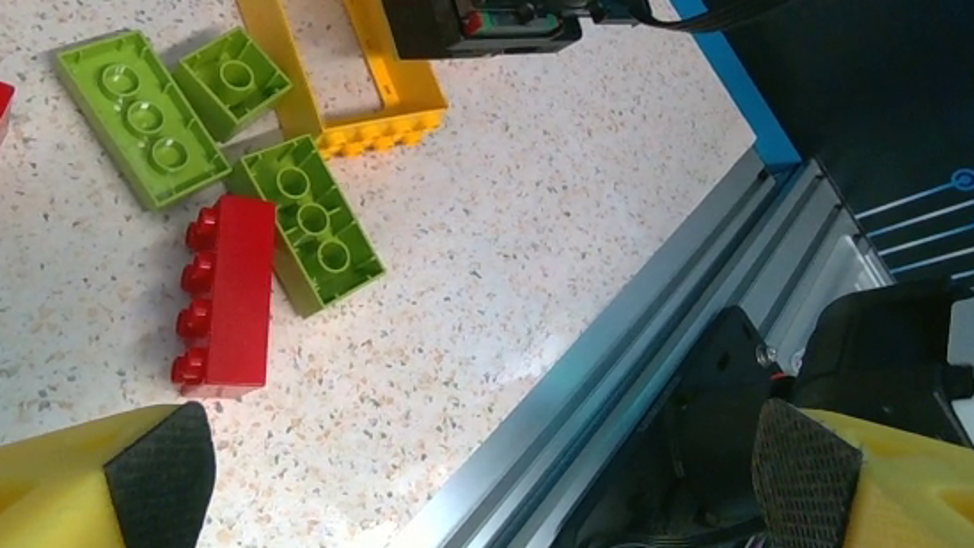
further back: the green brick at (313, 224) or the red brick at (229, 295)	the green brick
